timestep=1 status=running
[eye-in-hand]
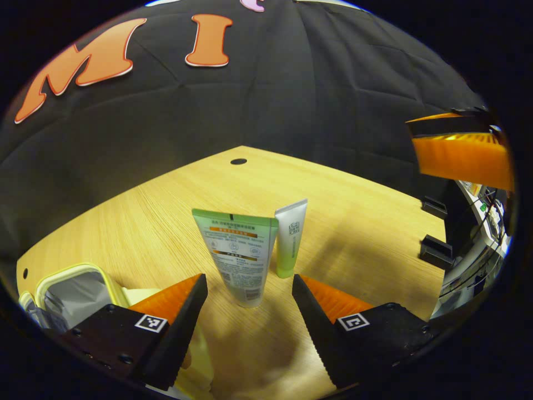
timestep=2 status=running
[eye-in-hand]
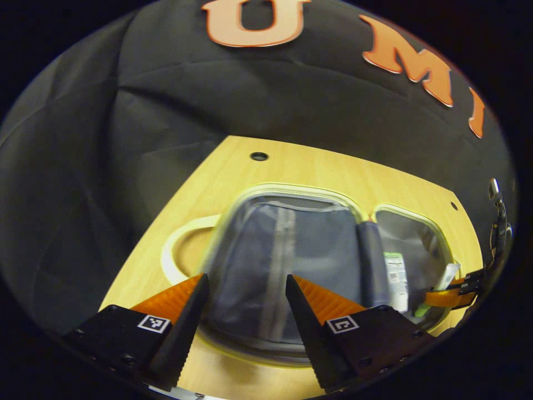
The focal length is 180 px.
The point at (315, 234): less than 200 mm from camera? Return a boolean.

false

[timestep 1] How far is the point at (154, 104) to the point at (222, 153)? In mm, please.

Approximately 322 mm.

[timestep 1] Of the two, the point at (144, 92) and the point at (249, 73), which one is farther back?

Farther: the point at (249, 73)

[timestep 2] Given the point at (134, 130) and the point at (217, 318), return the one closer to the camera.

The closer one is the point at (217, 318).

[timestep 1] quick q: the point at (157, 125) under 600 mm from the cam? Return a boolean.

true

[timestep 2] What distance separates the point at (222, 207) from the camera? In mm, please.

The depth is 314 mm.

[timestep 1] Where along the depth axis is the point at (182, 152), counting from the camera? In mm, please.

The camera is 503 mm from the point at (182, 152).

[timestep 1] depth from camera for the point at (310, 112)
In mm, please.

I'd estimate 604 mm.

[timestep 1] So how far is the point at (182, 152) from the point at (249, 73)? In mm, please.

Approximately 404 mm.

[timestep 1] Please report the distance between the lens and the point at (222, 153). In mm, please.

Roughly 617 mm from the viewpoint.

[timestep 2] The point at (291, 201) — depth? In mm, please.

Estimated at 323 mm.

